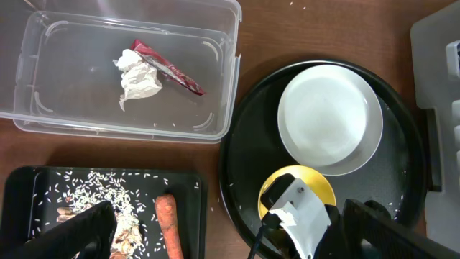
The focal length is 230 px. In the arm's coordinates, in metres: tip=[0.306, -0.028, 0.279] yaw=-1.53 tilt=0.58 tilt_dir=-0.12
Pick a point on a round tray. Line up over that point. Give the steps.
Round tray: pixel (389, 182)
Going straight down, the gripper lands at: (209, 170)
Offset right in the image ≈ 0.318 m
Offset up in the image ≈ -0.018 m
Image right, in the arm's axes = (cos(yaw), sin(yaw)) = (cos(-1.53), sin(-1.53)) = (0.041, -0.999)
Image up, in the arm's axes = (-sin(yaw), cos(yaw)) = (0.999, 0.041)
Move = offset right × image right + offset up × image up = 0.318 × (0.041, -0.999) + (-0.018) × (0.999, 0.041) = (-0.005, -0.318) m
Target = tip + move = (0.306, -0.028) + (-0.005, -0.318) = (0.301, -0.346) m
Length of the move = √((-0.005)² + (-0.318)²) = 0.318 m
Lined up to begin with (within 0.02 m)? 0.318 ≥ 0.02, so no
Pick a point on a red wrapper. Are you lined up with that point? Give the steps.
Red wrapper: pixel (154, 58)
Going straight down, the gripper lands at: (209, 170)
Offset right in the image ≈ -0.090 m
Offset up in the image ≈ 0.169 m
Image right, in the arm's axes = (cos(yaw), sin(yaw)) = (cos(-1.53), sin(-1.53)) = (0.041, -0.999)
Image up, in the arm's axes = (-sin(yaw), cos(yaw)) = (0.999, 0.041)
Move = offset right × image right + offset up × image up = -0.090 × (0.041, -0.999) + 0.169 × (0.999, 0.041) = (0.165, 0.097) m
Target = tip + move = (0.306, -0.028) + (0.165, 0.097) = (0.471, 0.069) m
Length of the move = √(0.165² + 0.097²) = 0.191 m
Lined up (within 0.02 m)? 0.191 ≥ 0.02, so no
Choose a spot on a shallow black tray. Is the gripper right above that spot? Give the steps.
Shallow black tray: pixel (31, 180)
Going straight down, the gripper lands at: (209, 170)
Offset right in the image ≈ -0.262 m
Offset up in the image ≈ -0.015 m
Image right, in the arm's axes = (cos(yaw), sin(yaw)) = (cos(-1.53), sin(-1.53)) = (0.041, -0.999)
Image up, in the arm's axes = (-sin(yaw), cos(yaw)) = (0.999, 0.041)
Move = offset right × image right + offset up × image up = -0.262 × (0.041, -0.999) + (-0.015) × (0.999, 0.041) = (-0.026, 0.261) m
Target = tip + move = (0.306, -0.028) + (-0.026, 0.261) = (0.280, 0.233) m
Length of the move = √((-0.026)² + 0.261²) = 0.262 m
Lined up (within 0.02 m)? 0.262 ≥ 0.02, so no
